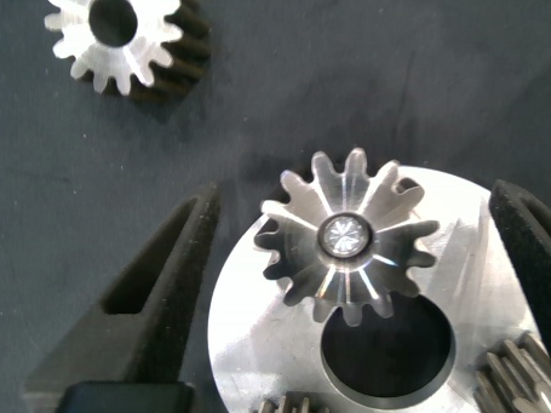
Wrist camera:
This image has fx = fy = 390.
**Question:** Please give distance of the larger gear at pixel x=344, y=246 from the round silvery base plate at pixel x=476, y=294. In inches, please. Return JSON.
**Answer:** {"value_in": 2.3}

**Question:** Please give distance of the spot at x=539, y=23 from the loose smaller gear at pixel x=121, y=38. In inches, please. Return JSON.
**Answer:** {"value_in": 5.3}

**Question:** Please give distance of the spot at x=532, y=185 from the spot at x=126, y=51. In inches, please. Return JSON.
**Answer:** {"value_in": 5.6}

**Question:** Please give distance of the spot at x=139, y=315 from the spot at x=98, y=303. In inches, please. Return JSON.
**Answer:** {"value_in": 0.4}

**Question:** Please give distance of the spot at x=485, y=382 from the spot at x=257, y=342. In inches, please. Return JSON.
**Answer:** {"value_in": 3.3}

